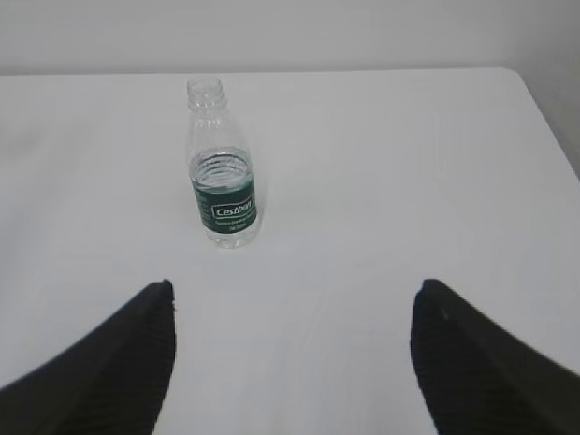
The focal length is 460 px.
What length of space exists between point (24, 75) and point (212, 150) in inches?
22.95

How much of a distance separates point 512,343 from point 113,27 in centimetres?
77.8

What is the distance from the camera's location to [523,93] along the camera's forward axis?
648mm

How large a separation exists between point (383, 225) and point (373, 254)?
41 mm

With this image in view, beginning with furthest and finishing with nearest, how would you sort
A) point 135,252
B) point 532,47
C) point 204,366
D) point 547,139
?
point 532,47, point 547,139, point 135,252, point 204,366

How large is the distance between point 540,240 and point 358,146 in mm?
233

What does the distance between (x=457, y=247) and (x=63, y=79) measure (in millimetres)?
646

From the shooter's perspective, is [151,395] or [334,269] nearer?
[151,395]

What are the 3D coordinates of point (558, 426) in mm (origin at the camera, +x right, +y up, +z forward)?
(35, -27, 61)

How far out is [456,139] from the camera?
583 millimetres

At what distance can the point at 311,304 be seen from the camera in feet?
1.397

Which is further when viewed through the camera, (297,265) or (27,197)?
(27,197)

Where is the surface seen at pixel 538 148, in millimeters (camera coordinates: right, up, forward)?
(305, 85, 563)

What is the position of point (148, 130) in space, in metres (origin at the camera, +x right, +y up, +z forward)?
(-0.194, 0.119, 0.628)

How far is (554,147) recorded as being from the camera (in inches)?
22.16

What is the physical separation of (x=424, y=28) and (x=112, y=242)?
1.768 ft

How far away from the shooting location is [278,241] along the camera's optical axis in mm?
479

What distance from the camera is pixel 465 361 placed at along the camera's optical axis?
0.089m

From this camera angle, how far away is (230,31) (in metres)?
0.711

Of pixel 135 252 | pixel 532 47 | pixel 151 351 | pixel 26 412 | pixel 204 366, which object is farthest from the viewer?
pixel 532 47

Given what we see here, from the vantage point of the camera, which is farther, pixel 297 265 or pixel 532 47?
pixel 532 47

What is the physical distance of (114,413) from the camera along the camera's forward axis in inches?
3.35

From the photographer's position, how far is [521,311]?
0.409 metres
